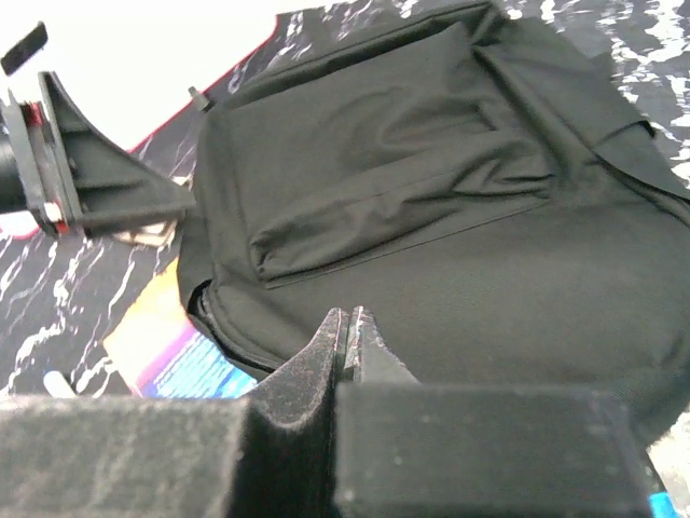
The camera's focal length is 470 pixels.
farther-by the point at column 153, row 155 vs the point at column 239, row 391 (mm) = 227
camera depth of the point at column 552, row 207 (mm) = 329
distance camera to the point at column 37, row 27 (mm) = 338
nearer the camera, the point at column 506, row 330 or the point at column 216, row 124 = point at column 506, row 330
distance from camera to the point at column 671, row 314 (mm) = 260
